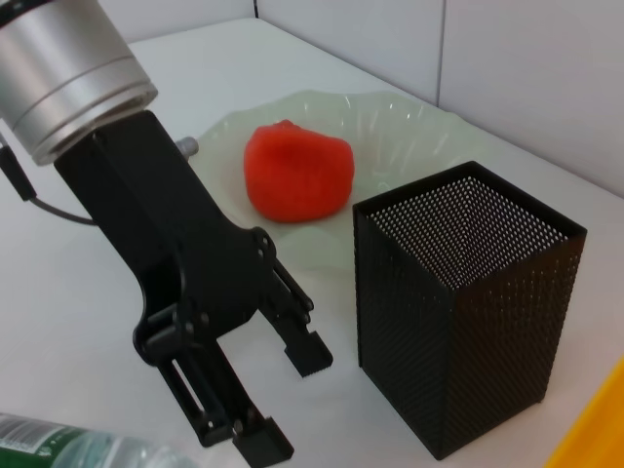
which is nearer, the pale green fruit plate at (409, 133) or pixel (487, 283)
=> pixel (487, 283)
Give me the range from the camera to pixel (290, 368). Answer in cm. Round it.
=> about 34 cm
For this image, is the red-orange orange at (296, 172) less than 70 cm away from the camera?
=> yes
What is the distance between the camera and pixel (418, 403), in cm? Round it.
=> about 28 cm
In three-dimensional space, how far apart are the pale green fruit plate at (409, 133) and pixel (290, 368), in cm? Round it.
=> about 24 cm
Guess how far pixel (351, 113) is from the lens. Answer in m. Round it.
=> about 0.51 m
